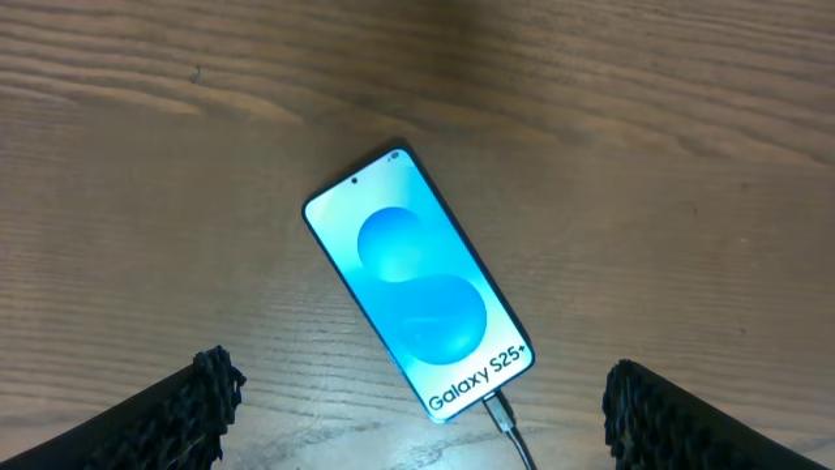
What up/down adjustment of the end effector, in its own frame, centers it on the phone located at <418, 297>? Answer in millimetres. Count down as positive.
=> 71
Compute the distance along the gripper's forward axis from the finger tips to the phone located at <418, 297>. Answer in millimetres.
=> 139
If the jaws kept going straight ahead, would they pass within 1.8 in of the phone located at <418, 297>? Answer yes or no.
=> no
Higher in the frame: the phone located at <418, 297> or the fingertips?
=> the phone located at <418, 297>
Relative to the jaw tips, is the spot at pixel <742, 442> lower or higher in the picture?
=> lower
